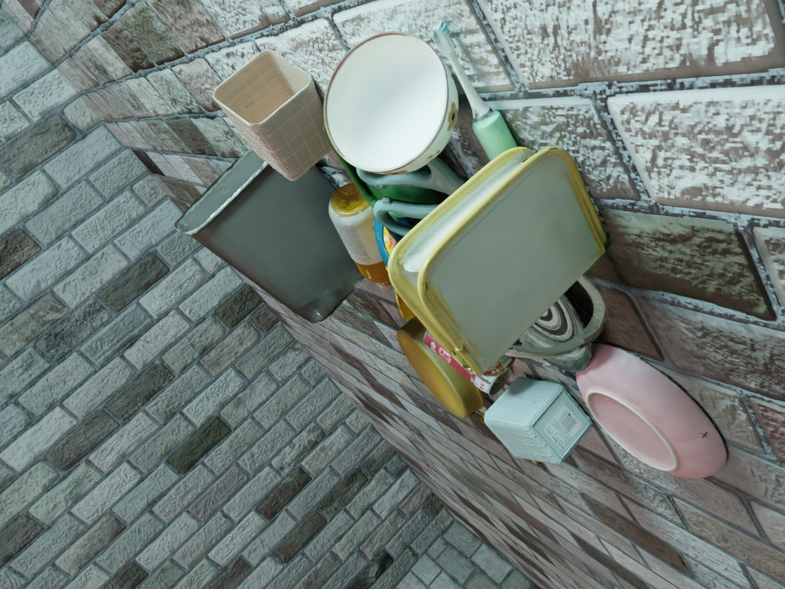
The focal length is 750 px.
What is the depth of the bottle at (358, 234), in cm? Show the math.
Endpoints: (338, 188), (386, 285)
Real span ≈ 14.5 cm
Apparent span = √((386 - 338)² + (285 - 188)²) = 108 px
Distance from the camera = focal length × real span / apparent span = 750 × 14.5 / 108 = 100.7 cm
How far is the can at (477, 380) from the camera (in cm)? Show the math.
Endpoints: (423, 339), (511, 367)
Real span ≈ 13.5 cm
Apparent span = √((511 - 423)² + (367 - 339)²) = 92 px
Distance from the camera = focal length × real span / apparent span = 750 × 13.5 / 92 = 110.1 cm
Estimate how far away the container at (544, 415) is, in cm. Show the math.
Endpoints: (506, 388), (570, 452)
Real span ≈ 12.2 cm
Apparent span = √((570 - 506)² + (452 - 388)²) = 91 px
Distance from the camera = focal length × real span / apparent span = 750 × 12.2 / 91 = 100.5 cm
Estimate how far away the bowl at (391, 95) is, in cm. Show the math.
Endpoints: (391, 32), (391, 174)
Real span ≈ 11.7 cm
Apparent span = 174 - 32 = 142 px
Distance from the camera = focal length × real span / apparent span = 750 × 11.7 / 142 = 61.8 cm
